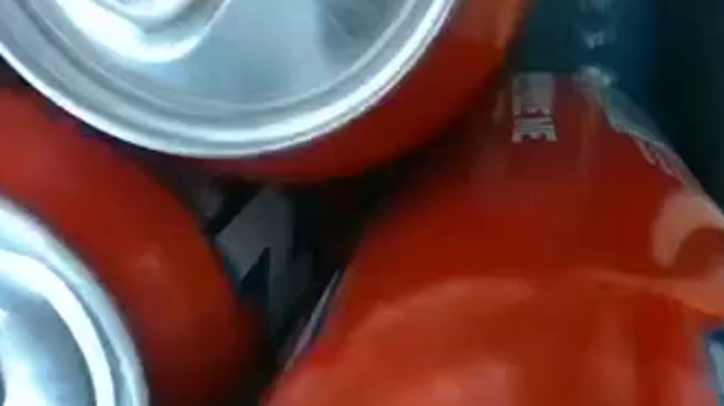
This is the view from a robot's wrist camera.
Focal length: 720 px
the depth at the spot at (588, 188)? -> From the viewpoint of this photo, the spot at (588, 188) is 8.1 centimeters away.
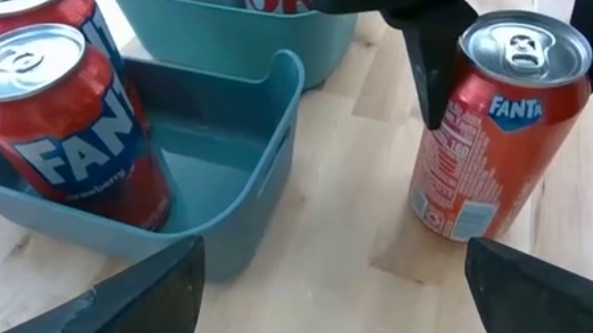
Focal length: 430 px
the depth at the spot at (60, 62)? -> From the viewpoint of this photo, the spot at (60, 62) is 19.3 centimeters away.
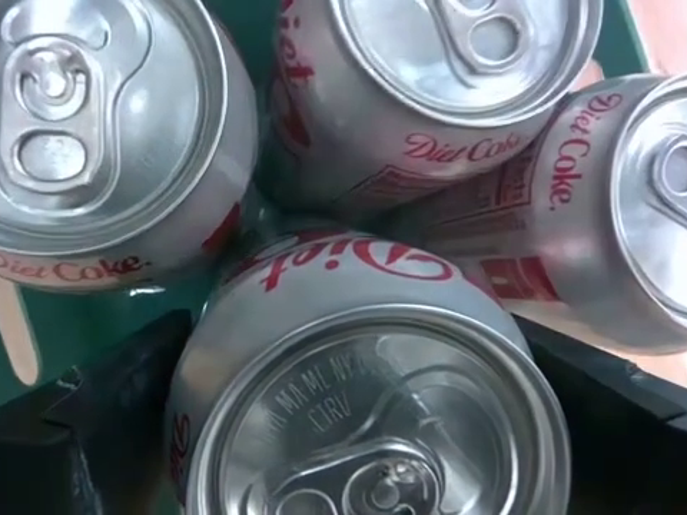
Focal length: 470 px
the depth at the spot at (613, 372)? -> From the viewpoint of this photo, the spot at (613, 372) is 7.6 centimeters away.
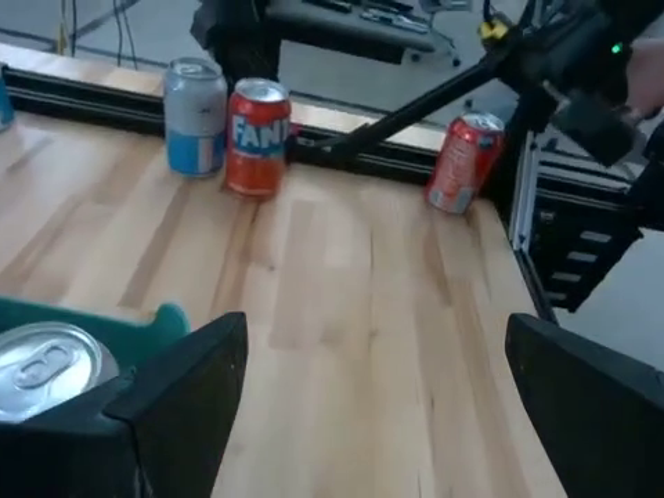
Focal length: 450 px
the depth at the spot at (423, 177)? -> From the viewpoint of this photo, the spot at (423, 177) is 61.3 centimeters away.
